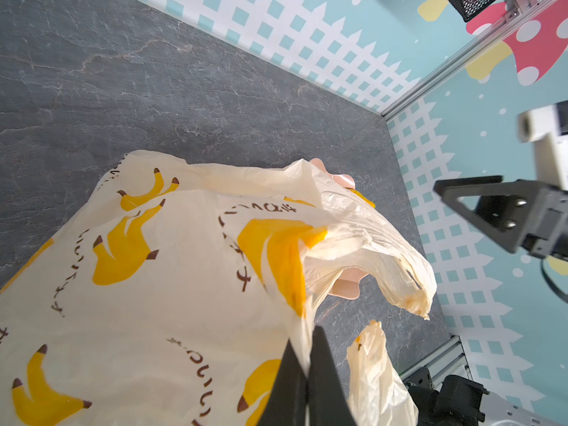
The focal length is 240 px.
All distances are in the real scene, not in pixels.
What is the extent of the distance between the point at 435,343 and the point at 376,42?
0.77m

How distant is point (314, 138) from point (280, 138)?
0.11 metres

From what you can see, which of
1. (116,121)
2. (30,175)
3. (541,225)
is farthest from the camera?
(116,121)

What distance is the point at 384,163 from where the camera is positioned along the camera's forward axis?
740 millimetres

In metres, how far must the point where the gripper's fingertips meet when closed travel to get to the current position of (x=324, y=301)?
0.38

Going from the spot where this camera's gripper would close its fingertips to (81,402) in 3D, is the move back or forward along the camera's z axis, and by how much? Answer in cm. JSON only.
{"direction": "forward", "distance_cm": 6.8}

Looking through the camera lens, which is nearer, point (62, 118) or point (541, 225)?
point (541, 225)

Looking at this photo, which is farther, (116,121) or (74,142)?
(116,121)

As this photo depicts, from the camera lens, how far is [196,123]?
0.43 meters

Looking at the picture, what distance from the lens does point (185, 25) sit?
1.578 feet

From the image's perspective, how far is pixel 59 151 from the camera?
1.048 ft

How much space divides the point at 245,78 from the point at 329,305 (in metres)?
0.48

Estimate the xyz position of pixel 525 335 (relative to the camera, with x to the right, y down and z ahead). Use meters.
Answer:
(0.592, 0.281, 0.538)

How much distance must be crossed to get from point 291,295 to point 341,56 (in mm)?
716

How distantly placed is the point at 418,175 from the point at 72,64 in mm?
871

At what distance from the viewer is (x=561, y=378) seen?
487 mm

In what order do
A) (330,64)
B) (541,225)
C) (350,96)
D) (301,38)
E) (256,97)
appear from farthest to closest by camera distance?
(350,96)
(330,64)
(301,38)
(256,97)
(541,225)

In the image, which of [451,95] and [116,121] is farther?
[451,95]

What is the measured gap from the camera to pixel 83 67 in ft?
1.19

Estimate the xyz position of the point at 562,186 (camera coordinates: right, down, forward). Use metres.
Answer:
(0.265, -0.023, 0.202)

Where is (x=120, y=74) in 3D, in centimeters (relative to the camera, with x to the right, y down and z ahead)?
(-25.0, -20.0, 38.7)

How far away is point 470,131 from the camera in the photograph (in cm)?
64.7

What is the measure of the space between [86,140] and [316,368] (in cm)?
40.0

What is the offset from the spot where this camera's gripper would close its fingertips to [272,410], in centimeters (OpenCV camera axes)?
(-1.1, -0.2, -3.4)

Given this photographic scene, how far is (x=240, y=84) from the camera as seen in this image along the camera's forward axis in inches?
20.11

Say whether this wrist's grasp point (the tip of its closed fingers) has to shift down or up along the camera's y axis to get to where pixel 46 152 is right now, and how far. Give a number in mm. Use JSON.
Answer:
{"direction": "up", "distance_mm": 117}

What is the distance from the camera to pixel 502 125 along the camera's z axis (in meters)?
0.58
